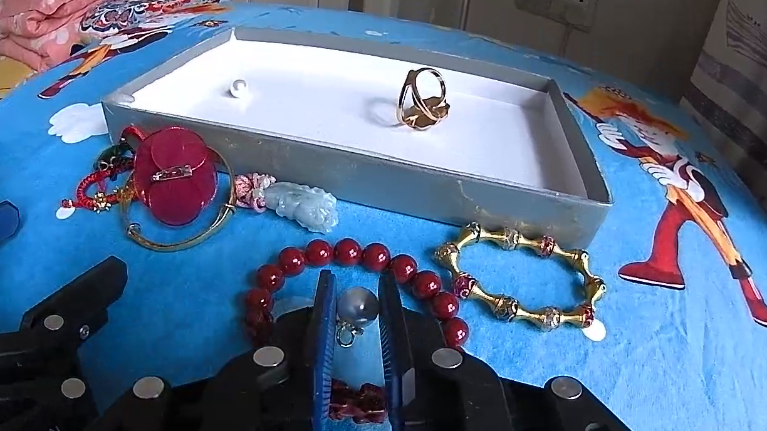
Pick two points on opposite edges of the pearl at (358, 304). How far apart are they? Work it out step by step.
Physical size: about 1.2 cm
Edge pixels: (351, 324), (365, 288)
Size in pixels = sqrt((365 - 351)^2 + (324 - 288)^2) = 39 px
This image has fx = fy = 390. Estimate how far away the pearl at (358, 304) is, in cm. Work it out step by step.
Distance = focal length * physical size / size in pixels = 390 * 1.2 / 39 = 12.0 cm
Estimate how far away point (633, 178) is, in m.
0.237
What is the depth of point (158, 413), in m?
0.054
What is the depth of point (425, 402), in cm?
6.4
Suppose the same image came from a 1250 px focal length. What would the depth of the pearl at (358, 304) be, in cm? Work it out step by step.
Distance = focal length * physical size / size in pixels = 1250 * 1.2 / 39 = 38.5 cm
